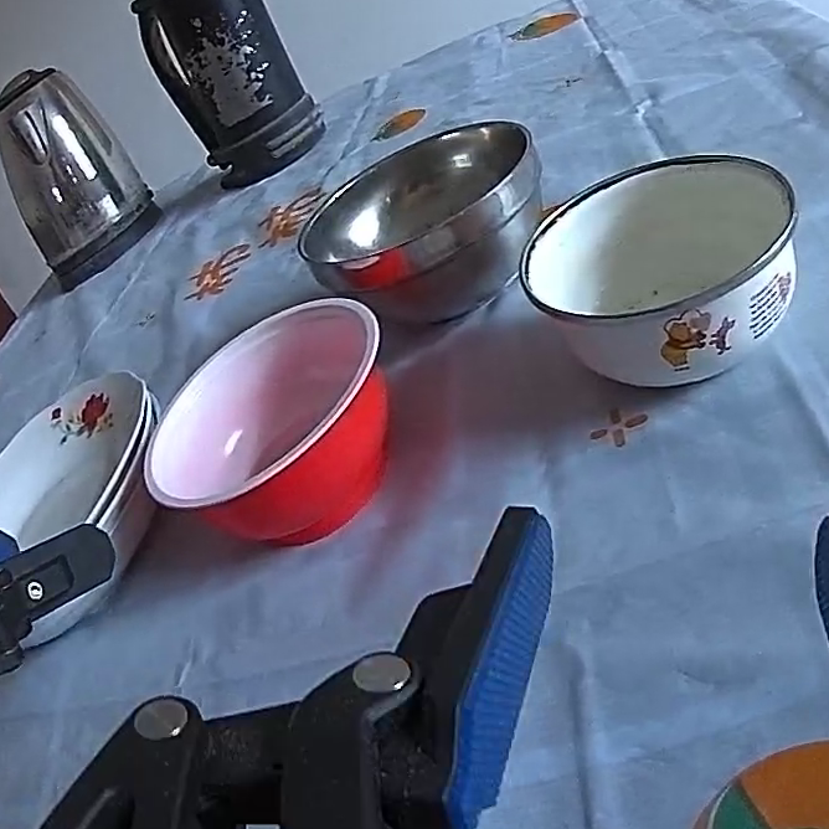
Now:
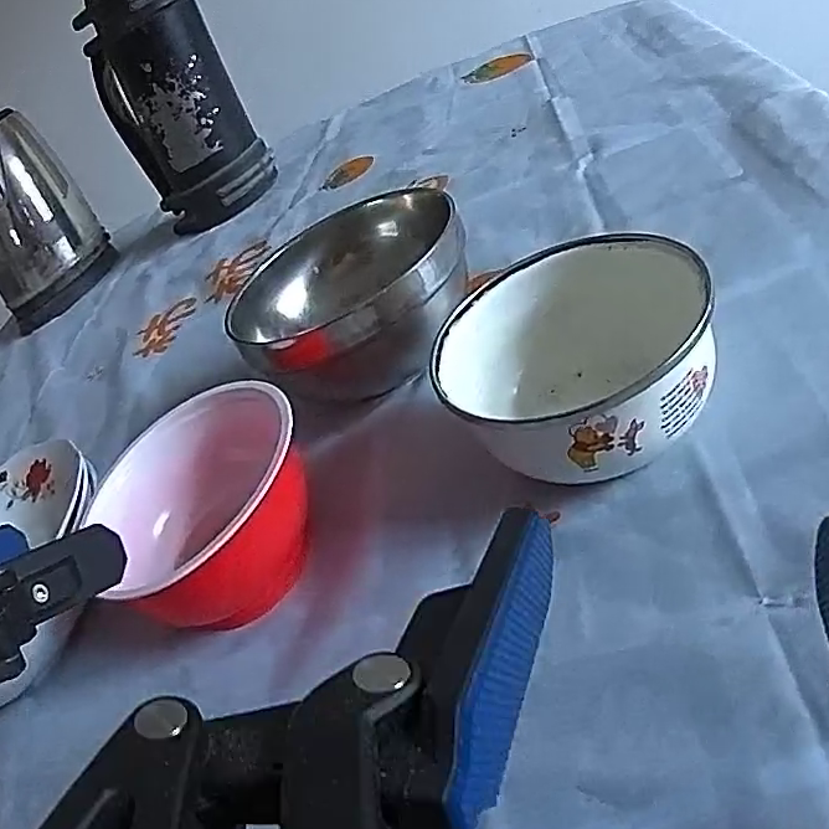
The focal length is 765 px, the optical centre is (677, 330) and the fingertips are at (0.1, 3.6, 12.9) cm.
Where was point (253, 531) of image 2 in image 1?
[333, 444]
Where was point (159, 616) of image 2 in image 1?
[233, 528]
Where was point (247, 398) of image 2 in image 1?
[326, 315]
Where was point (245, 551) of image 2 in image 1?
[324, 463]
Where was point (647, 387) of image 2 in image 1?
[737, 287]
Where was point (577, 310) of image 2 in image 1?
[661, 224]
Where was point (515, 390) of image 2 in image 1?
[606, 294]
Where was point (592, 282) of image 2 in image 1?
[674, 198]
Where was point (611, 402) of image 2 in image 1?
[704, 298]
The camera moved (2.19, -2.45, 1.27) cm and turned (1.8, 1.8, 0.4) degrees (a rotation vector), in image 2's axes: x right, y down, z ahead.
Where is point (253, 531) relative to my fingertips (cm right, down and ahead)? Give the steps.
Match in image 1: (333, 444)
Lens distortion: too large to triangulate
Depth by eye ~ 22.8 cm
Right of the camera ~ -14.6 cm
Down from the camera ~ 6.9 cm
From the fingertips = (right, down, depth) - fingertips = (-14.6, 6.9, 22.8) - (0.1, 3.6, 12.9) = (-14.7, 3.3, 9.9) cm
Would the fingertips close on that exact spot? no
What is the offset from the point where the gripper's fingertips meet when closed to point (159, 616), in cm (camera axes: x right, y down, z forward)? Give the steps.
Match in image 1: (233, 528)
Lens distortion: too large to triangulate
Depth by eye ~ 22.1 cm
Right of the camera ~ -19.2 cm
Down from the camera ~ 10.6 cm
From the fingertips = (right, down, depth) - fingertips = (-19.2, 10.6, 22.1) - (0.1, 3.6, 12.9) = (-19.3, 7.0, 9.2) cm
Would the fingertips close on that exact spot? no
